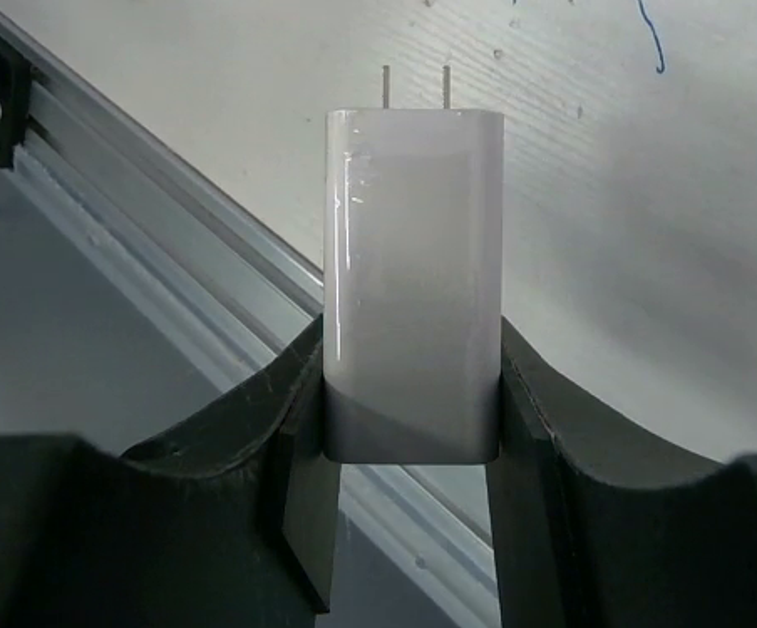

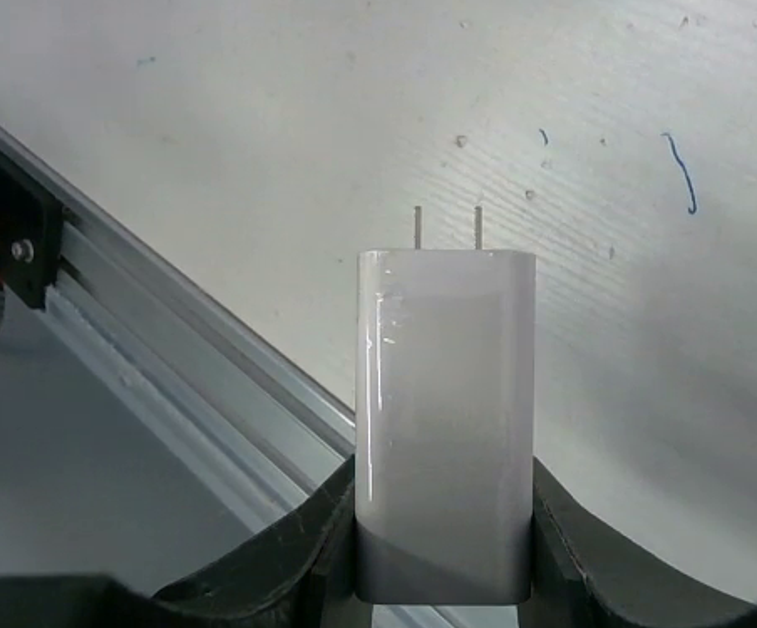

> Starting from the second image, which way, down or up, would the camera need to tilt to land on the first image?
down
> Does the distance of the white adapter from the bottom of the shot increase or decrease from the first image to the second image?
decrease
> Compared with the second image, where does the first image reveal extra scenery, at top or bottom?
bottom
